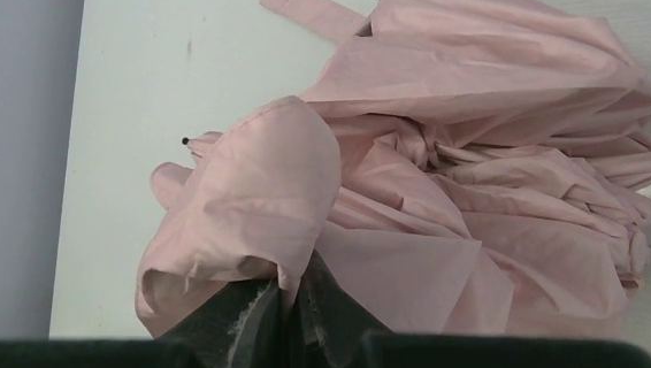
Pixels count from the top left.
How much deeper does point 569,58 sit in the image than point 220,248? approx. 0.157 m
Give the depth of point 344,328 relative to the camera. approx. 0.084 m
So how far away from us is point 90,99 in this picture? approx. 0.676 m
